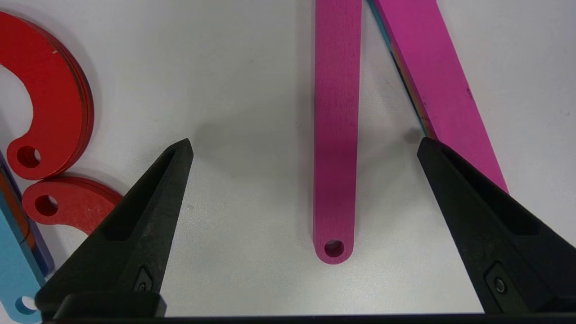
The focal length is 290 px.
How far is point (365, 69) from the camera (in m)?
0.125
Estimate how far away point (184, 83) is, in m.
0.126
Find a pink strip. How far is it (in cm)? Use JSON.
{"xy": [339, 12], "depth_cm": 11.5}
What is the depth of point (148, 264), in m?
0.080
